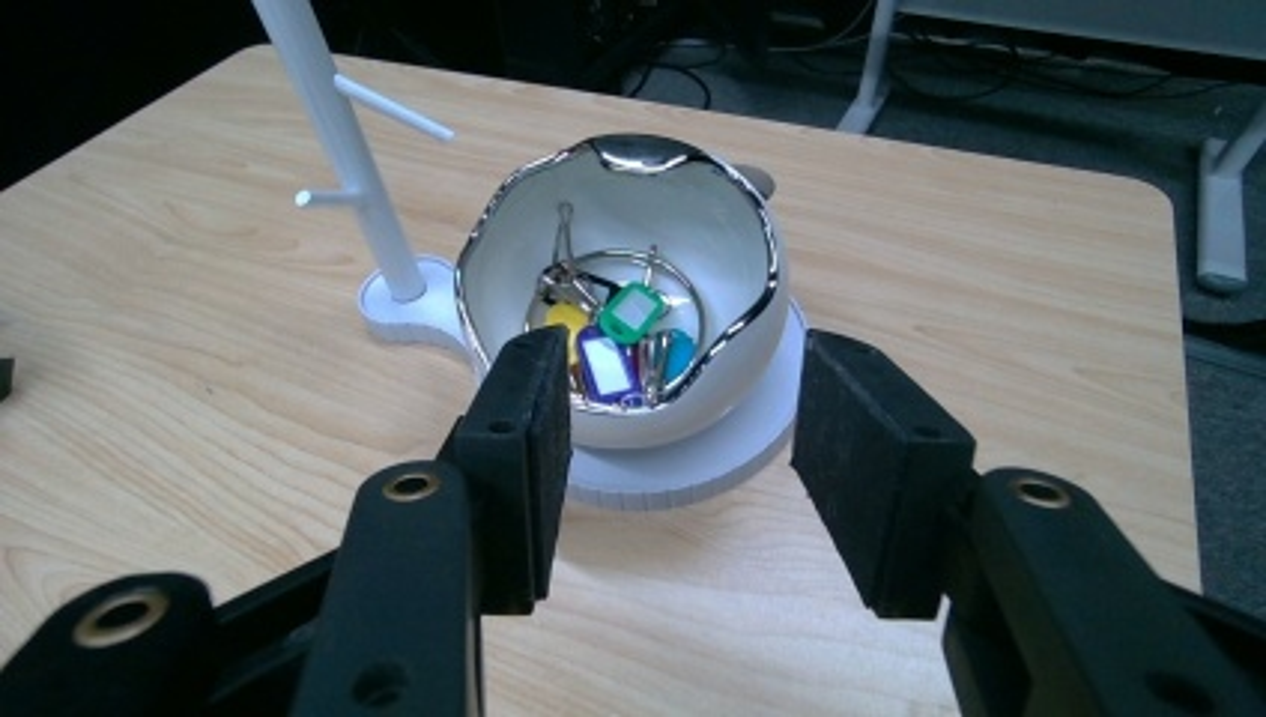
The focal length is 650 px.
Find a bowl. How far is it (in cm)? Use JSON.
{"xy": [622, 246], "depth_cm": 32.8}
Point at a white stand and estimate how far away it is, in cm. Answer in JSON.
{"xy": [1225, 156], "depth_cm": 127.0}
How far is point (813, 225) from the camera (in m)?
0.40
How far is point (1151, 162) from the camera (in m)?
1.37
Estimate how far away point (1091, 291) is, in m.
0.34
